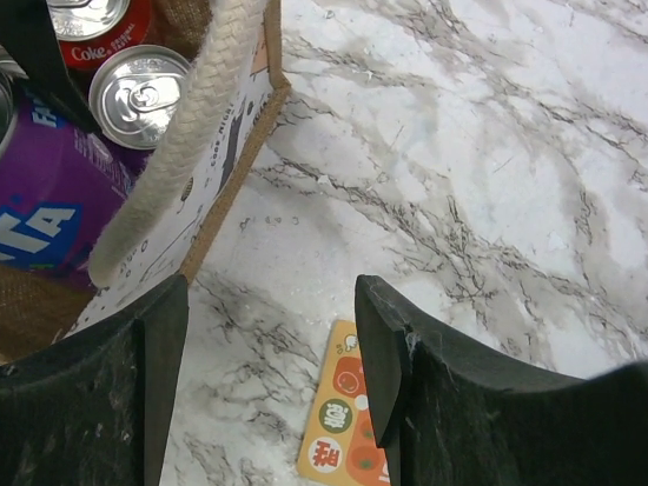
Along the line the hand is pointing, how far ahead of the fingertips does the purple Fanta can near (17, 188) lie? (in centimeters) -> Approximately 2.1 cm
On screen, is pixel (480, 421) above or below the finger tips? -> Below
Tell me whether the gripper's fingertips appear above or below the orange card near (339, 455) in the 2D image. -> Above
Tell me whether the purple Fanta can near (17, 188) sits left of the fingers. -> Yes
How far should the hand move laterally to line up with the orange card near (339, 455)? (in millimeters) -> Right: 37 mm
